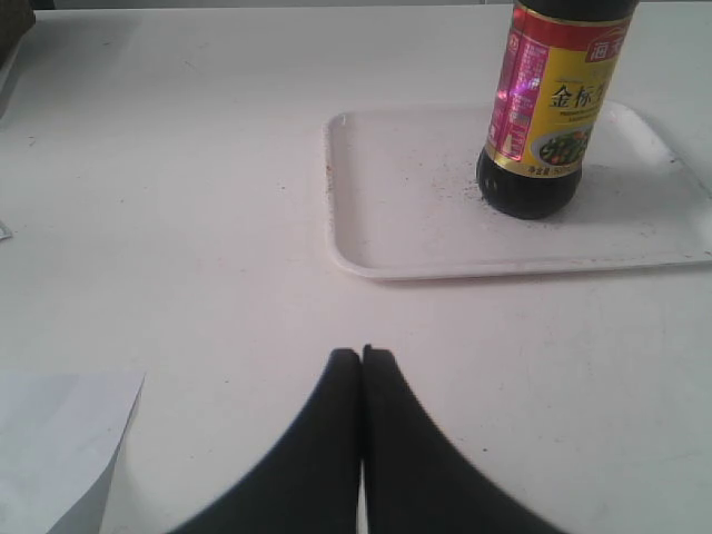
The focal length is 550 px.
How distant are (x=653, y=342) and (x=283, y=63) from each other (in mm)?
414

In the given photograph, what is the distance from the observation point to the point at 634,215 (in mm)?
372

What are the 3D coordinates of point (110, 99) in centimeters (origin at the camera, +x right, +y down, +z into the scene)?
(-21.8, -12.8, 49.5)

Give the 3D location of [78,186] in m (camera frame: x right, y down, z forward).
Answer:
(-0.199, -0.041, 0.399)

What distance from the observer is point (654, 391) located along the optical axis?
0.272 m

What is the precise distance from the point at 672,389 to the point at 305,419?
0.829 feet

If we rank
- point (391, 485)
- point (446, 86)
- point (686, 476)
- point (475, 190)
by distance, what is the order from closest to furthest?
point (391, 485)
point (686, 476)
point (475, 190)
point (446, 86)

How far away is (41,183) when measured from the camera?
0.402 metres

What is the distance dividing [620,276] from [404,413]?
286 millimetres

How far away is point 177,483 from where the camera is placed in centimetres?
23.9

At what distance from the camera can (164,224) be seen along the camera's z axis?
36.7 centimetres

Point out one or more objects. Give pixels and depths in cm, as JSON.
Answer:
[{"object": "white sheet", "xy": [56, 446], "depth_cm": 25.2}, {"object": "bottle", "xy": [551, 106], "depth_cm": 30.7}, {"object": "tray", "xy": [378, 213], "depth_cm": 37.3}]

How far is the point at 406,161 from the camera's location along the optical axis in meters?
0.417

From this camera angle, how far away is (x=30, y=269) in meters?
0.335

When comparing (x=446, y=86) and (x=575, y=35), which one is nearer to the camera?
(x=575, y=35)

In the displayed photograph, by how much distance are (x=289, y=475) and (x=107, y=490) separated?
0.207 meters

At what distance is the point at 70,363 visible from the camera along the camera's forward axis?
0.935ft

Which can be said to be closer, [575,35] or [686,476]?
[686,476]
